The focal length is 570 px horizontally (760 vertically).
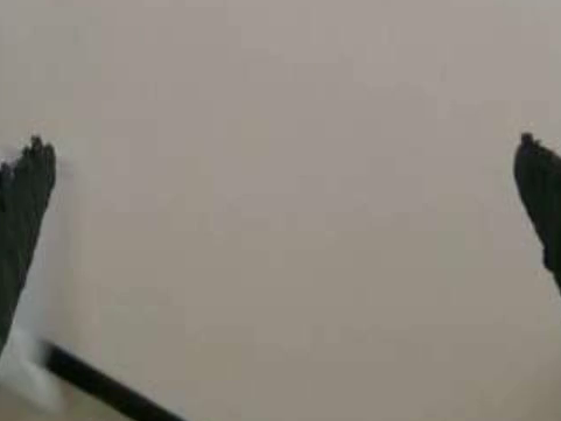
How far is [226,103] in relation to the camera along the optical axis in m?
1.197

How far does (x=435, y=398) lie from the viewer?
1.088 m

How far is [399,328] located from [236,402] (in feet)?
1.214

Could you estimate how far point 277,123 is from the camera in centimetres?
116.2

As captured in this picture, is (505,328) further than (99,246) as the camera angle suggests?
No

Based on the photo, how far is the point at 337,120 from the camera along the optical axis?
111.9 cm

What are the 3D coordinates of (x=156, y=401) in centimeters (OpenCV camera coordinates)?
(-28.1, 32.3, 129.7)

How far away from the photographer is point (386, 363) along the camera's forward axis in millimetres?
1114

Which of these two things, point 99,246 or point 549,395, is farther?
point 99,246

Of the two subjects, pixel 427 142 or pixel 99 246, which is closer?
pixel 427 142

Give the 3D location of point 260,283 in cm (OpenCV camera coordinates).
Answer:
(-4.2, 11.2, 119.4)

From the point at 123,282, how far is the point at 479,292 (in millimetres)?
768

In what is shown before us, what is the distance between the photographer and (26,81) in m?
1.381

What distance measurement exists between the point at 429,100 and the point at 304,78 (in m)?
0.242

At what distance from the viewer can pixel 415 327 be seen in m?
1.093

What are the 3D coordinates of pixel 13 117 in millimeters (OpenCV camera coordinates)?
(-682, -180, 1403)

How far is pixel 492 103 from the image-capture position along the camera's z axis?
40.23 inches

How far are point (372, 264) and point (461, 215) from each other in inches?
6.93

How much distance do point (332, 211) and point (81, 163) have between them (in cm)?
62.2

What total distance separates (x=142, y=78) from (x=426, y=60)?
24.26 inches

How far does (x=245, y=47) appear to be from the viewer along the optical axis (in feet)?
3.857
